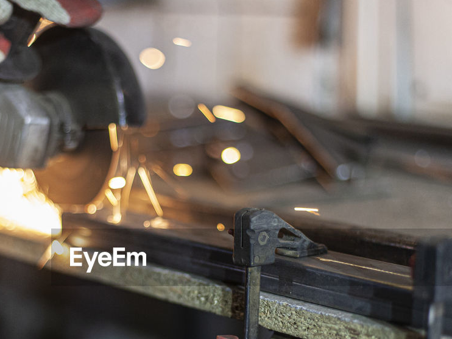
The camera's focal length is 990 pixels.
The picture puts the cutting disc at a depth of 0.77 m.
